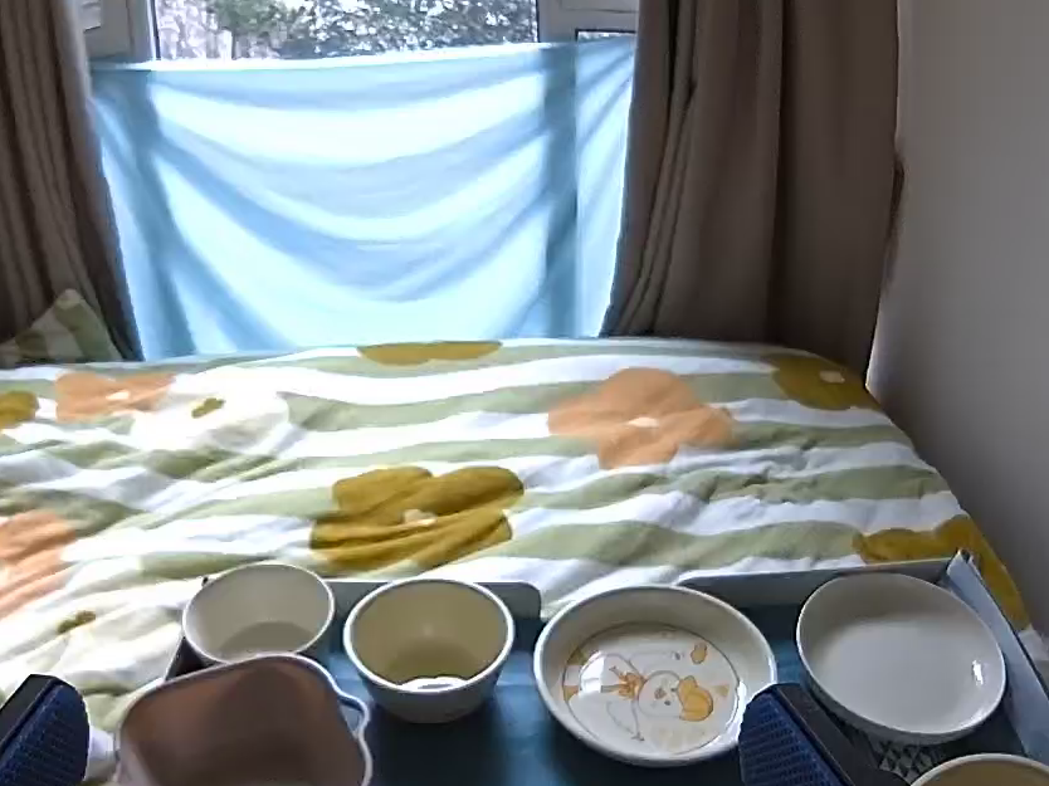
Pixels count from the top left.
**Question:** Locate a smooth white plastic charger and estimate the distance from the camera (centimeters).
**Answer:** not in frame

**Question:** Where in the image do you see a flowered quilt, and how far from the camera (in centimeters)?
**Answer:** (291,476), 108 cm

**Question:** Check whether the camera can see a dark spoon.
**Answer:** no

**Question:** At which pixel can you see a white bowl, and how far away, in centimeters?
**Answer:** (255,614), 57 cm

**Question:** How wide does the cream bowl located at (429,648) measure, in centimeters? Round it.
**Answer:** 11 cm

